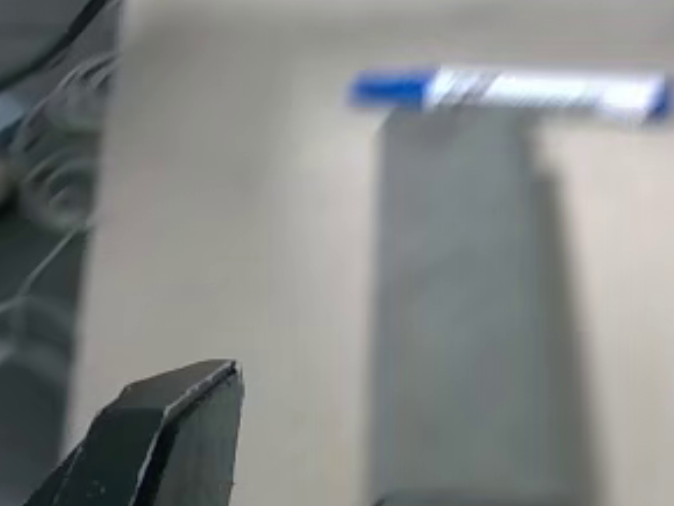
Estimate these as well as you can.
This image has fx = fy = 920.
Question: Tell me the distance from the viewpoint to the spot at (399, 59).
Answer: Approx. 15.2in.

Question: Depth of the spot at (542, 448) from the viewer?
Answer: Approx. 9.8in.

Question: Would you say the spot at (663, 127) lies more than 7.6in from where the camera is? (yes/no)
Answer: Yes.

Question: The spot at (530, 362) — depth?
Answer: Approx. 10.4in.

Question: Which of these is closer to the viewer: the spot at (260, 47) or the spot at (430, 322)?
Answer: The spot at (430, 322).

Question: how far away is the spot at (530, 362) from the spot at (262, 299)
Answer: Approx. 3.7in.

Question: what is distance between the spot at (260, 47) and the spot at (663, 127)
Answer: Approx. 6.6in.

